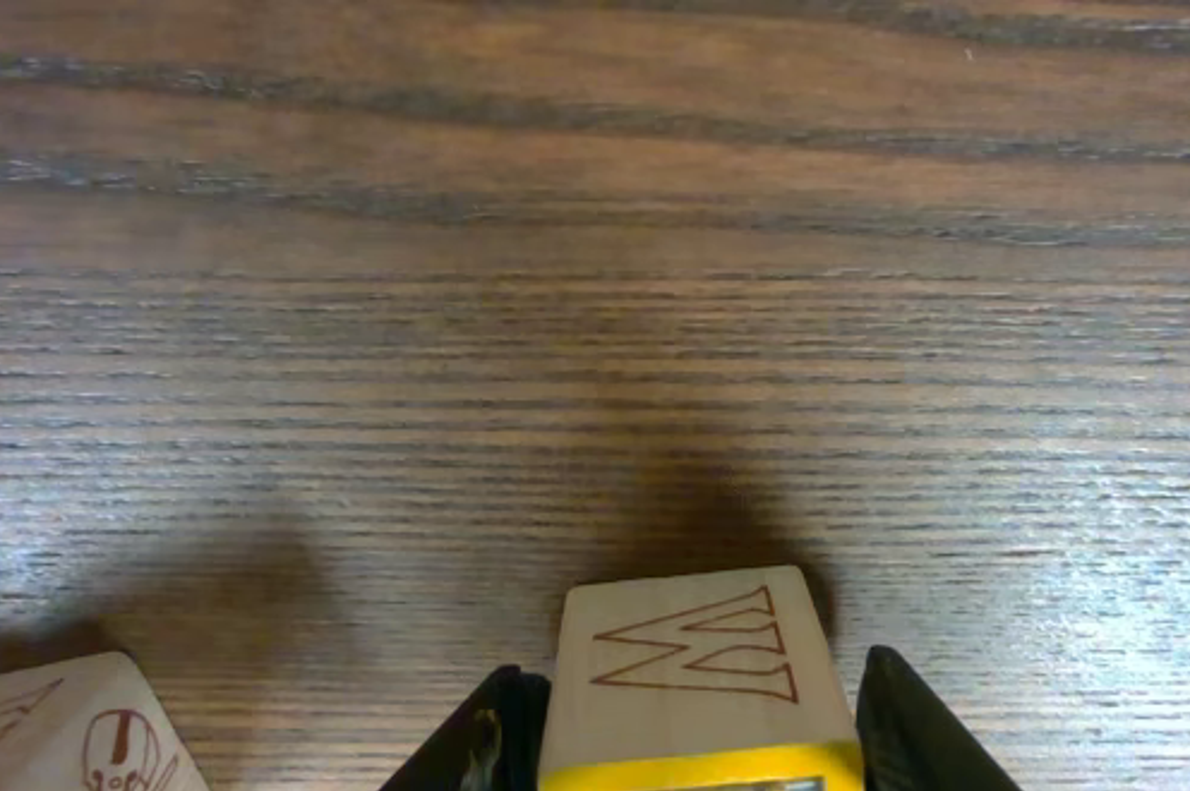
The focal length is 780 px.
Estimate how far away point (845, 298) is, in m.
0.087
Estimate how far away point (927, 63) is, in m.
0.079
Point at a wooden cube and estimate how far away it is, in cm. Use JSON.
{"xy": [699, 751], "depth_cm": 7.3}
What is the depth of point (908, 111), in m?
0.080
